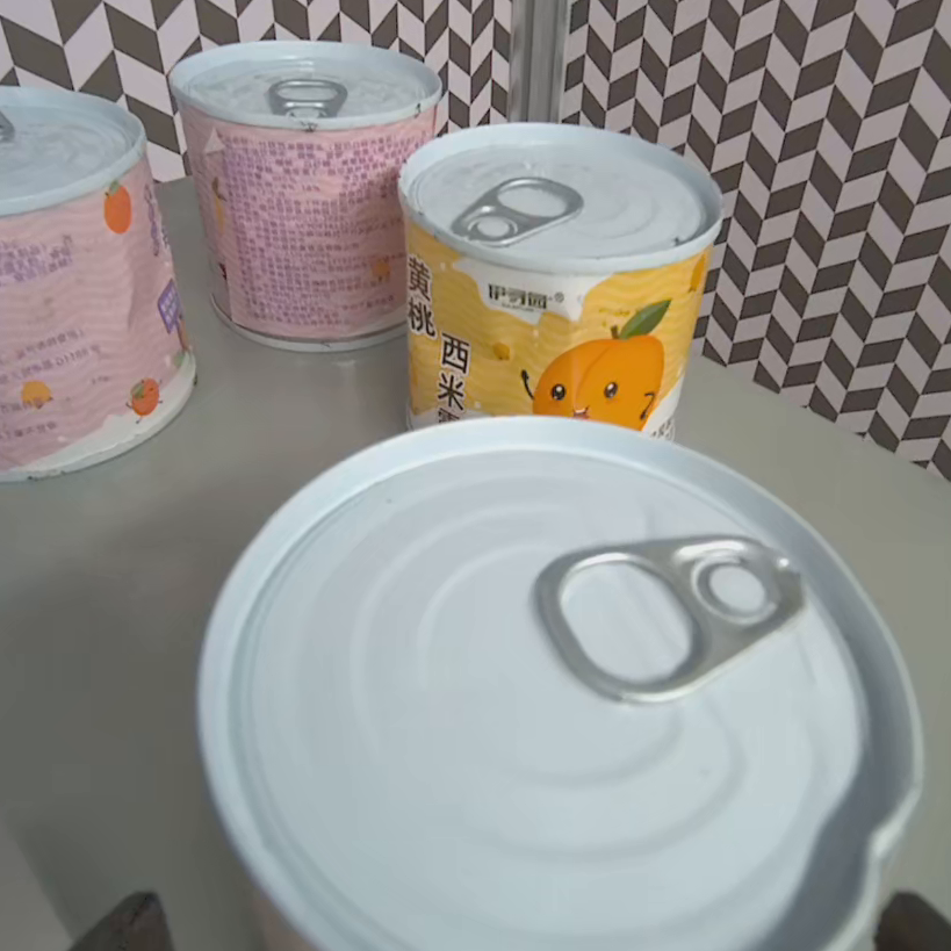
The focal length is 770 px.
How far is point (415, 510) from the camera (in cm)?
10.8
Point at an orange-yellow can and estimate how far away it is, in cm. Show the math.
Pixel: (560, 221)
Edge pixels: (407, 271), (703, 284)
Apparent size = sqrt((703 - 407)^2 + (284 - 271)^2) = 296 px
True size ≈ 6.5 cm
Distance from the camera = focal length * true size / apparent size = 770 * 6.5 / 296 = 16.9 cm
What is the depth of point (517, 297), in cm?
16.0
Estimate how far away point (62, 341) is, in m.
0.173
